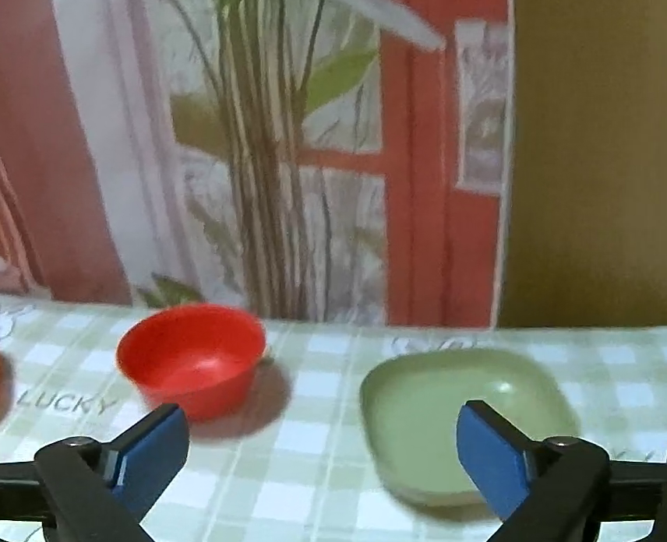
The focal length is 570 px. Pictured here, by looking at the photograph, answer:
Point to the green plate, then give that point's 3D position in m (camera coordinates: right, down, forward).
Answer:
[417,425], at (0.063, 0.115, 0.422)

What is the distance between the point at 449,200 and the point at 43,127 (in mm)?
407

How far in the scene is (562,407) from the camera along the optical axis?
0.391 metres

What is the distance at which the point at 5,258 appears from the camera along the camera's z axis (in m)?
0.635

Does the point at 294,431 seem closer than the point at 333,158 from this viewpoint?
Yes

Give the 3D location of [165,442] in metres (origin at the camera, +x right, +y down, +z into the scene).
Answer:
(-0.033, 0.034, 0.108)

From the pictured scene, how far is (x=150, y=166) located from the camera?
0.547 meters

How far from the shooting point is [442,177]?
513 mm

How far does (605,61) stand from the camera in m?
0.448

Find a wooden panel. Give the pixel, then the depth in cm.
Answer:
(661, 41), 42.9 cm

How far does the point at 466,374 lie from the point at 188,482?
9.07 inches

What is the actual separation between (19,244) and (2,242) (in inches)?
0.96

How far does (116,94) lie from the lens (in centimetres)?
50.4

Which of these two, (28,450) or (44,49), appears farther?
(44,49)

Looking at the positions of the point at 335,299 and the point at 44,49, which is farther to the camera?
the point at 335,299

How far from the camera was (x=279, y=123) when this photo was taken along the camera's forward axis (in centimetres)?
50.7

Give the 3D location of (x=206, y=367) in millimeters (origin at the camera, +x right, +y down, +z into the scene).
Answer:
(-110, 84, 490)

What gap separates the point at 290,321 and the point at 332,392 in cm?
16.8

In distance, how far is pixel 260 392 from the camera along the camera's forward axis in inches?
18.59
